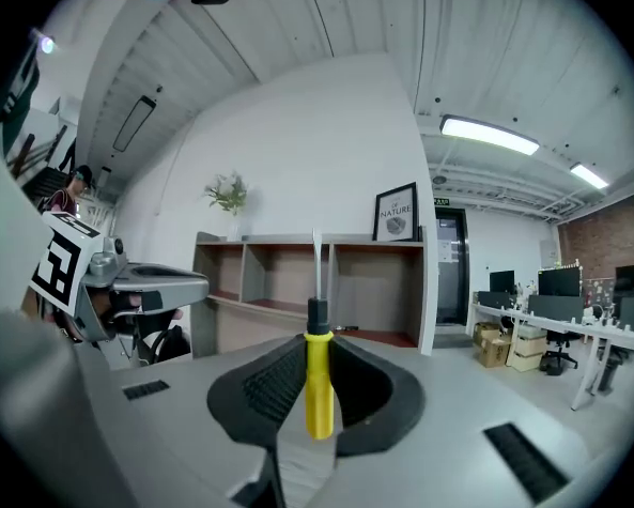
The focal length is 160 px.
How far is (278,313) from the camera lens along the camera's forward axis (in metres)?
0.549

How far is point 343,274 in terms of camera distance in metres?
0.633

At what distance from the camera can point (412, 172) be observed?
63.1 cm

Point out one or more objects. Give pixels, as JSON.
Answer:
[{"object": "screwdriver", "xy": [320, 391]}]

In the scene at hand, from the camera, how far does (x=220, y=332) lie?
31.53 inches

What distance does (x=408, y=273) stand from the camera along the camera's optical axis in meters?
0.558

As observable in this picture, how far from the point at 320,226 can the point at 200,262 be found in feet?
2.137

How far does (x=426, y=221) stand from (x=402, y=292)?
306 millimetres

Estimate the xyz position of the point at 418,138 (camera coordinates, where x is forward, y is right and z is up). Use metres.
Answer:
(0.630, 0.508, 0.575)

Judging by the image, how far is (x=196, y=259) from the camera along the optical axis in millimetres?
716

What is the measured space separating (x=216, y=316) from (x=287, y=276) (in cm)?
52.1

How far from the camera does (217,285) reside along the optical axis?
0.844 meters

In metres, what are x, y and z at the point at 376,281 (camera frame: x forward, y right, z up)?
(0.597, 0.230, -0.107)

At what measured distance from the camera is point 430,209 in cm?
58.8

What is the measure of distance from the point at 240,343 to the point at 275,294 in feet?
1.221
